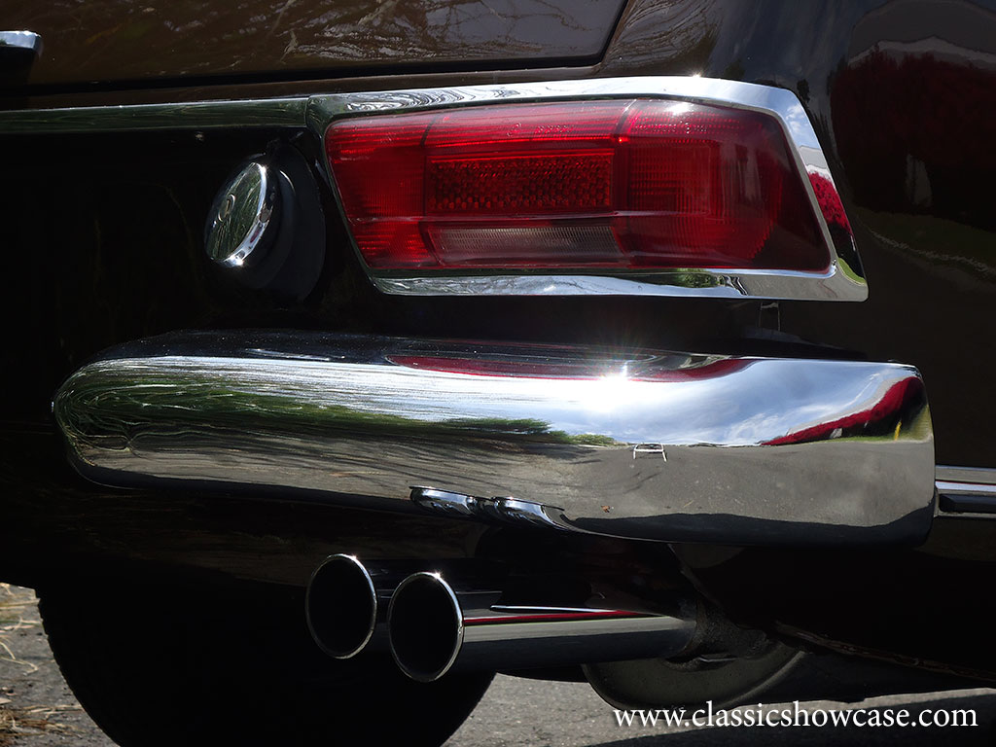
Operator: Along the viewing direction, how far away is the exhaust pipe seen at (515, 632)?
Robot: 117.9 cm.
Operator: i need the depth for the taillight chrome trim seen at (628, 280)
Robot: 120.4 cm.
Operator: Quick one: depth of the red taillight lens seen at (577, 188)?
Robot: 119.7 cm.
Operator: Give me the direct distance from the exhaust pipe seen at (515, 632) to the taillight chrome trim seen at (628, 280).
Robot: 22.1 cm.
